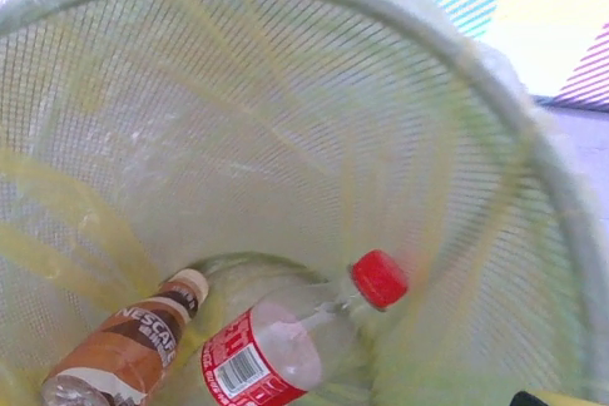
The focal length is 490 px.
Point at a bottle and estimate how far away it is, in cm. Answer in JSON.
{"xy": [95, 392], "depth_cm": 28.2}
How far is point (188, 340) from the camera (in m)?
0.389
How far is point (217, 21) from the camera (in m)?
0.212
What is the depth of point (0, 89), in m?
0.211
